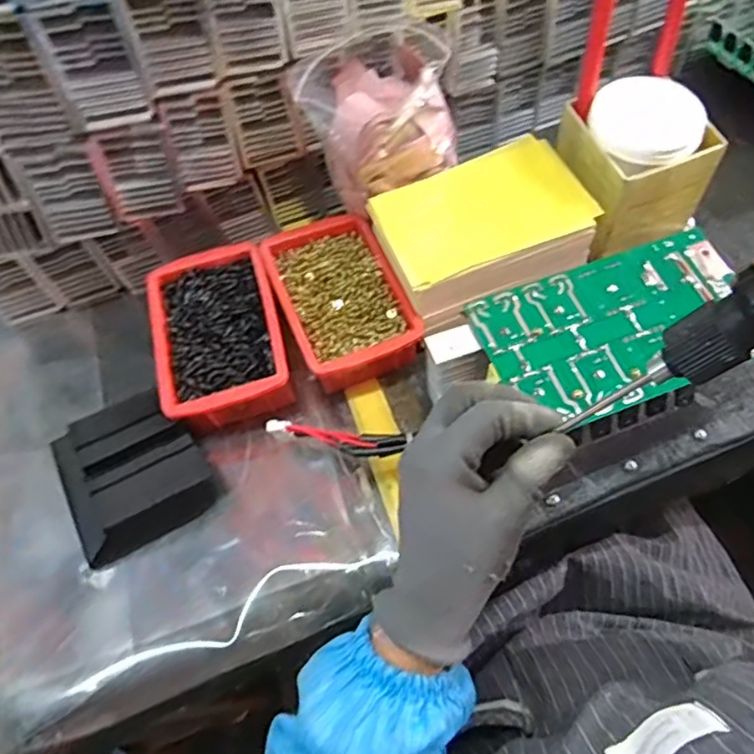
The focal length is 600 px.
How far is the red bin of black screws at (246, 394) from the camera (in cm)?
51.4
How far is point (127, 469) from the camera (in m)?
0.450
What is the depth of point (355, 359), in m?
0.502
